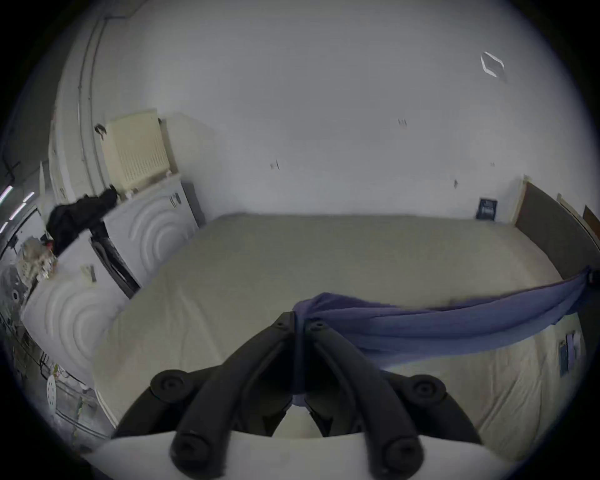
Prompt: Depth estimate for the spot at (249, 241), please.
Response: Approximately 0.76 metres.

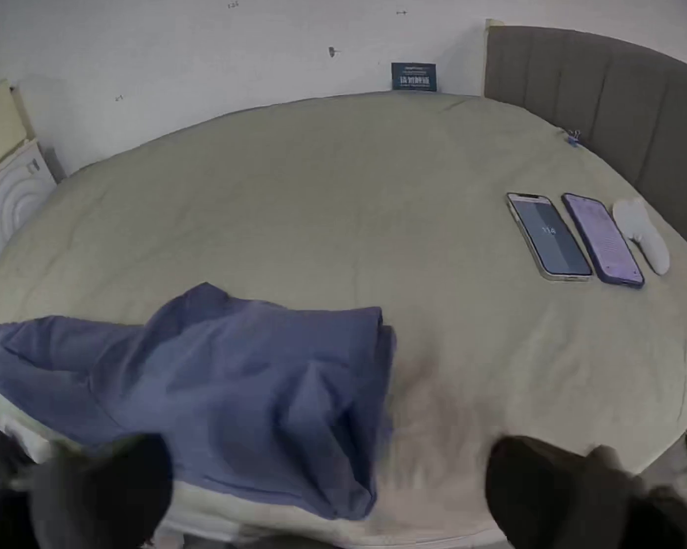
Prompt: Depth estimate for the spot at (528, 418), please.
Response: Approximately 0.17 metres.

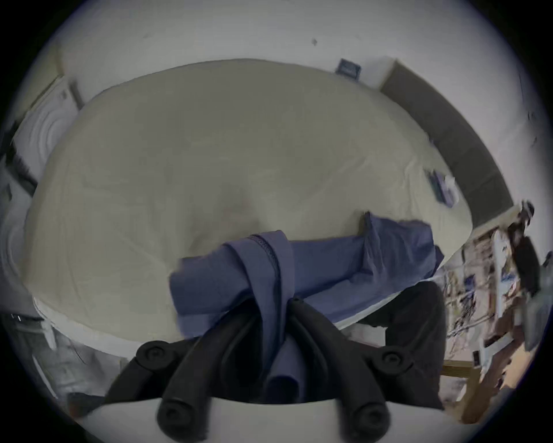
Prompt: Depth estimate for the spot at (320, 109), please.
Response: Approximately 0.41 metres.

